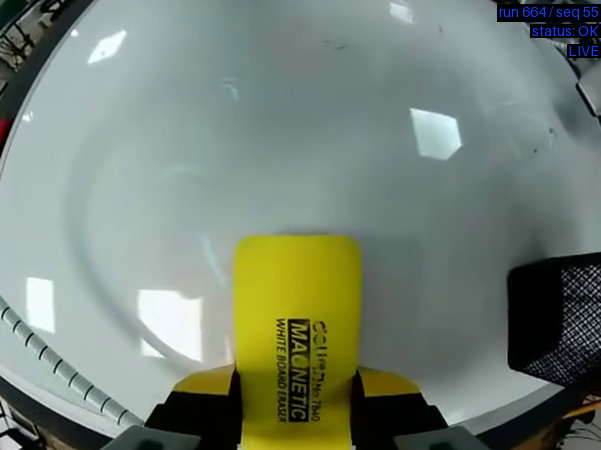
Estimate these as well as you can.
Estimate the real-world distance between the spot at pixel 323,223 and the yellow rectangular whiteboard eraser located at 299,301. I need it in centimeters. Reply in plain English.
My estimate is 5 centimetres.
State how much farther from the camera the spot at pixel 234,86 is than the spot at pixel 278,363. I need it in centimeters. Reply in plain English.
About 6 centimetres further away.
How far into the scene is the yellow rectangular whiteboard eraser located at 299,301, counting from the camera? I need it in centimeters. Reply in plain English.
Roughly 9 centimetres.
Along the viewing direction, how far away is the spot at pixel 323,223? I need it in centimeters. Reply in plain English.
About 13 centimetres.
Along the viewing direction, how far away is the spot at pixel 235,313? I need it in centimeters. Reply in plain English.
That's 9 centimetres.
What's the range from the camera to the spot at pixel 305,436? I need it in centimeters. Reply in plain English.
Approximately 8 centimetres.
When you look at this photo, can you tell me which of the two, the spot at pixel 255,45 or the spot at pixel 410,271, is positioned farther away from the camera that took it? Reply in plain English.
It would be the spot at pixel 255,45.
